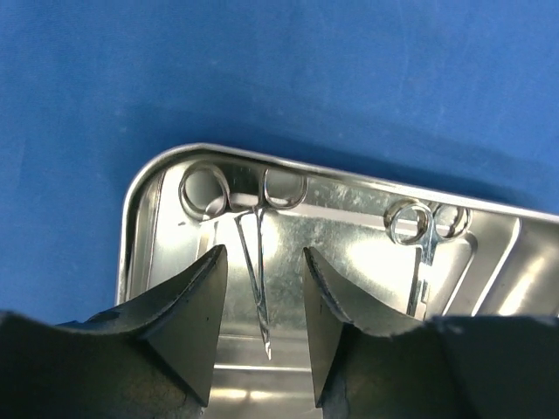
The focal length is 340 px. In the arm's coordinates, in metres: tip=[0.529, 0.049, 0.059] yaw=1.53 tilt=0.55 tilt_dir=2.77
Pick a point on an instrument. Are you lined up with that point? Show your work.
Instrument: at (428, 237)
Where the gripper would land: (255, 219)
Error right in the picture ≈ 0.106 m
Error up in the picture ≈ -0.020 m
Picture right, in the arm's axes = (cos(yaw), sin(yaw)) = (cos(1.53), sin(1.53)) = (0.041, 0.999)
Picture up, in the arm's axes = (-sin(yaw), cos(yaw)) = (-0.999, 0.041)
Move = error right × picture right + error up × picture up = 0.106 × (0.041, 0.999) + (-0.020) × (-0.999, 0.041) = (0.024, 0.105) m
Goal = tip + move = (0.529, 0.049) + (0.024, 0.105) = (0.553, 0.154) m
Distance to move = √(0.024² + 0.105²) = 0.108 m
Lined up (within 0.02 m)? 0.108 ≥ 0.02, so no
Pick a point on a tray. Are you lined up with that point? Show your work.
Tray: at (500, 268)
Where the gripper would land: (255, 219)
Error right in the picture ≈ 0.165 m
Error up in the picture ≈ -0.048 m
Picture right, in the arm's axes = (cos(yaw), sin(yaw)) = (cos(1.53), sin(1.53)) = (0.041, 0.999)
Picture up, in the arm's axes = (-sin(yaw), cos(yaw)) = (-0.999, 0.041)
Move = error right × picture right + error up × picture up = 0.165 × (0.041, 0.999) + (-0.048) × (-0.999, 0.041) = (0.055, 0.163) m
Goal = tip + move = (0.529, 0.049) + (0.055, 0.163) = (0.584, 0.212) m
Distance to move = √(0.055² + 0.163²) = 0.172 m
Lined up (within 0.02 m)? 0.172 ≥ 0.02, so no
